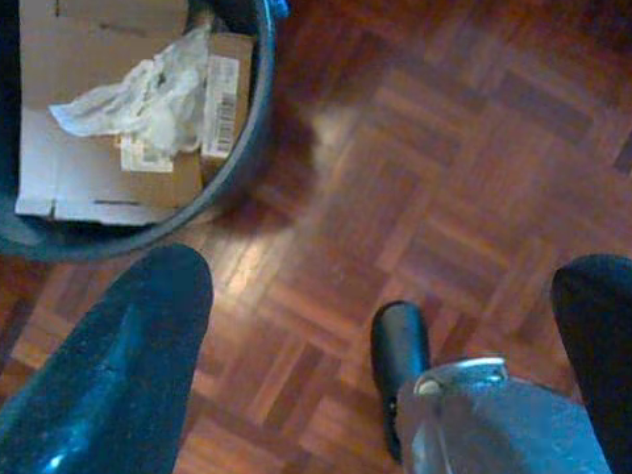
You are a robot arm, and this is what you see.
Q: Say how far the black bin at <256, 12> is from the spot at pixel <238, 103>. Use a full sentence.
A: The direct distance between the black bin at <256, 12> and the spot at pixel <238, 103> works out to 0.117 m.
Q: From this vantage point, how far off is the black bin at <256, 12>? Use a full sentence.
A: The camera sees the black bin at <256, 12> at a depth of 0.403 m.
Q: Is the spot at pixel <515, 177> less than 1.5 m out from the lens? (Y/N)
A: Y
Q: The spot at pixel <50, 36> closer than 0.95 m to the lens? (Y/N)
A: Y
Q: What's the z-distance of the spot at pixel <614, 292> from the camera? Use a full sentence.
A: From the lens, the spot at pixel <614, 292> is about 0.081 m away.
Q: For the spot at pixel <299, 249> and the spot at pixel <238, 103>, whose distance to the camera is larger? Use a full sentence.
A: Depth comparison of the spot at pixel <299, 249> and the spot at pixel <238, 103>: the farther is the spot at pixel <299, 249>.
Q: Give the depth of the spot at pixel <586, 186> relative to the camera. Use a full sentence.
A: The camera depth at the spot at pixel <586, 186> is 0.637 m.
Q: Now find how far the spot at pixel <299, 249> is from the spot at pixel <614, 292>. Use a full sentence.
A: Taking depth into account, the spot at pixel <614, 292> and the spot at pixel <299, 249> are 0.585 m apart.
